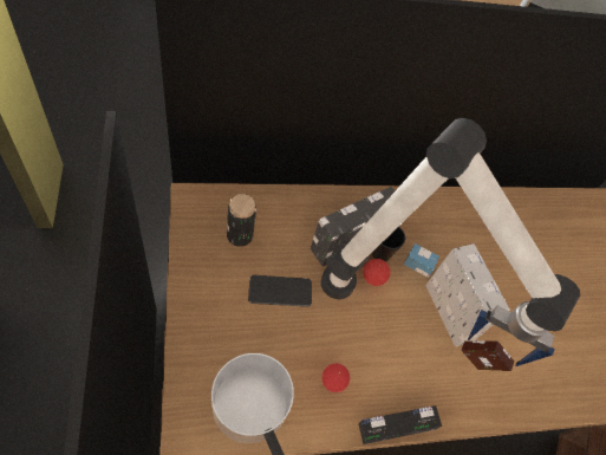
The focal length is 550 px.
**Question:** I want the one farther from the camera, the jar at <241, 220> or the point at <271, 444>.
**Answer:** The jar at <241, 220>

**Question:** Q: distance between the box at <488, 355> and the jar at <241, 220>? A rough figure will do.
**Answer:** Roughly 0.6 m

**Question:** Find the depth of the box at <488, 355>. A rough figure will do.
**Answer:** Roughly 1.2 m

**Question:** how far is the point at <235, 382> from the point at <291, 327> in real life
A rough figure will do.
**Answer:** Roughly 0.2 m

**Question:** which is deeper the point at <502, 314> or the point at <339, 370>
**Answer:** The point at <339, 370>

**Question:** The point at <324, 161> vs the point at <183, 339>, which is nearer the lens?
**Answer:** The point at <183, 339>

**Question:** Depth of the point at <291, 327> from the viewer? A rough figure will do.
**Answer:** Roughly 1.4 m

